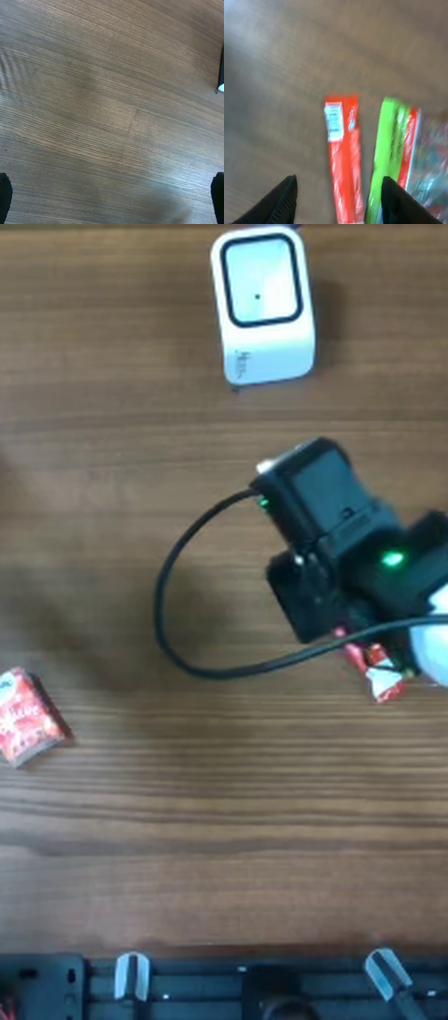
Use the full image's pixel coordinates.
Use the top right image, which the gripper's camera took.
Determine the axial distance between the fingertips and the slim red stick packet located at (344, 155). Report lengths in cm. Roughly is fine.
=> Roughly 9 cm.
